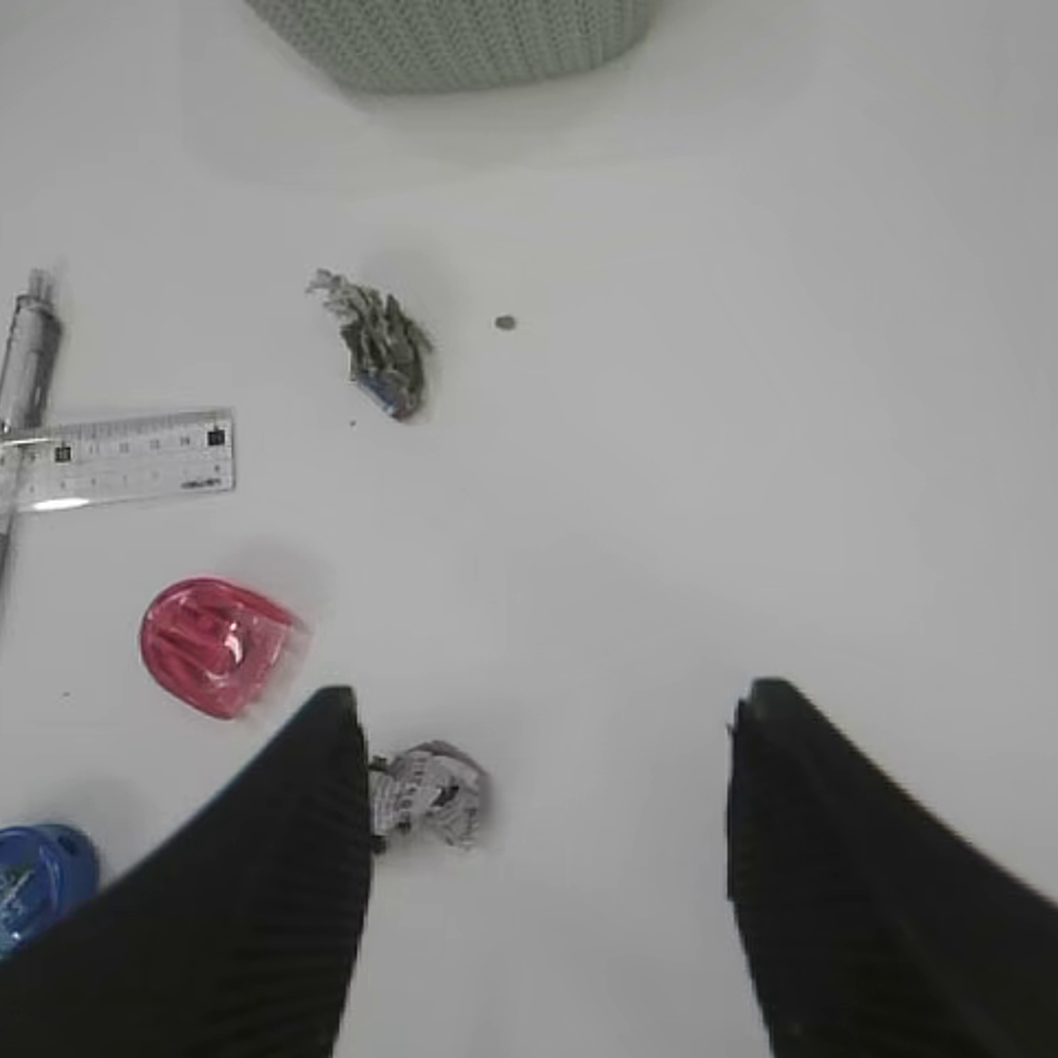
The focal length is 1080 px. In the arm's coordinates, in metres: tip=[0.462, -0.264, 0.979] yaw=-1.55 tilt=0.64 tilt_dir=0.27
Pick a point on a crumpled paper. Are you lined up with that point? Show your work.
Crumpled paper: pixel (430, 790)
Where the gripper would land if it went straight down: (653, 704)
Gap right in the picture ~ -0.058 m
Gap up in the picture ~ -0.022 m
Picture right, in the arm's axes = (cos(yaw), sin(yaw)) = (cos(-1.55), sin(-1.55)) = (0.021, -1.000)
Picture up, in the arm's axes = (-sin(yaw), cos(yaw)) = (1.000, 0.021)
Move = gap right * picture right + gap up * picture up = -0.058 * (0.021, -1.000) + (-0.022) * (1.000, 0.021) = (-0.023, 0.058) m
Goal = tip + move = (0.462, -0.264) + (-0.023, 0.058) = (0.439, -0.206) m
Distance to move = sqrt((-0.023)**2 + 0.058**2) = 0.062 m
Lined up (within 0.02 m)? 0.062 >= 0.02, so no
